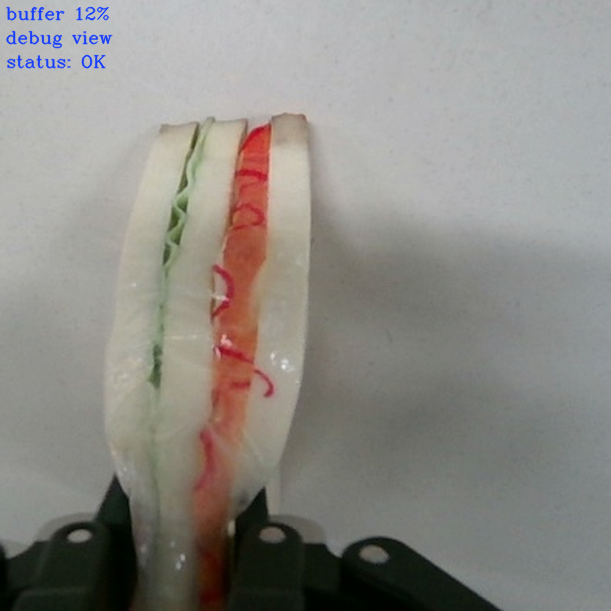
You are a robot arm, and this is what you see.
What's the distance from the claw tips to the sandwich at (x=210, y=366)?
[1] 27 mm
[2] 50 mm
2
